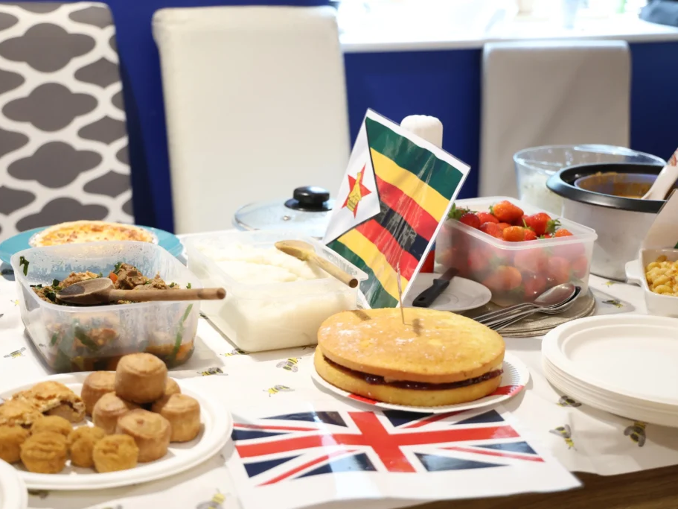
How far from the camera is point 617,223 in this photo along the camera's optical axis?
132 cm

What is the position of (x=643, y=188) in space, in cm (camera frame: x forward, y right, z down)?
(147, 58, -12)

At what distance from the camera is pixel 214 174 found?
2.15 m

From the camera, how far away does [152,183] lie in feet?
8.41

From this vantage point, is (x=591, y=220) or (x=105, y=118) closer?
(x=591, y=220)

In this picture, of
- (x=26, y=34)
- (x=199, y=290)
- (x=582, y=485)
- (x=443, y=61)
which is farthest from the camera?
(x=443, y=61)

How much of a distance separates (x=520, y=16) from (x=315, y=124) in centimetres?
123

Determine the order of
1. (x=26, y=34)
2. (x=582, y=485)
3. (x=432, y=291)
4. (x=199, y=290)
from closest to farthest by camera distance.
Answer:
(x=582, y=485)
(x=199, y=290)
(x=432, y=291)
(x=26, y=34)

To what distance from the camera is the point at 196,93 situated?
6.92 feet

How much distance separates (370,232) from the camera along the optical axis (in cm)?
123

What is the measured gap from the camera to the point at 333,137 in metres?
2.25

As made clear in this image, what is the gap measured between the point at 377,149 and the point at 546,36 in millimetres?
1862

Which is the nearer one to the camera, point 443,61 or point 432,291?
point 432,291

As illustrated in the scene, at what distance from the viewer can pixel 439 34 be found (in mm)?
2820

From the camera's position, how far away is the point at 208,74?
83.3 inches

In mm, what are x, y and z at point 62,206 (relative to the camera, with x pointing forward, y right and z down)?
(2111, -760, -131)

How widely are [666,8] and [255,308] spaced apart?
2.64m

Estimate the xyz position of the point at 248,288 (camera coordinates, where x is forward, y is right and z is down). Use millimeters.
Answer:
(1021, -119, 44)

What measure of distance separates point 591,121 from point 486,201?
5.03ft

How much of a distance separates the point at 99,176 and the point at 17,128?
0.24 meters

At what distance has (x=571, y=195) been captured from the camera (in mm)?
1344

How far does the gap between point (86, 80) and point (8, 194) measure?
37 centimetres

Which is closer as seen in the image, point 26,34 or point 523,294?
point 523,294
